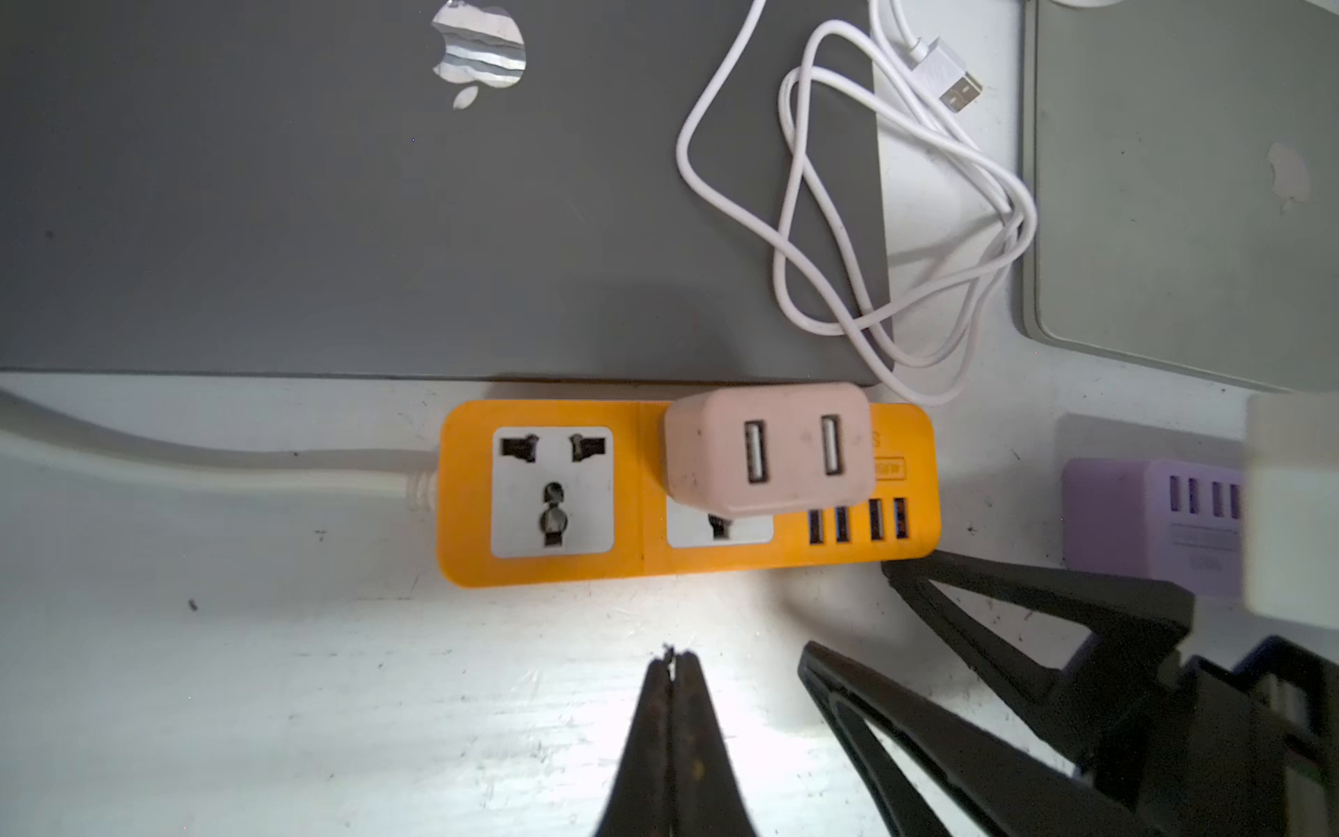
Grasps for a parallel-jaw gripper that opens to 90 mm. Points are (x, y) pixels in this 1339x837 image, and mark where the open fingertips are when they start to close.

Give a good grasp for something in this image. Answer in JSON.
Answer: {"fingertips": [[795, 596], [821, 368]]}

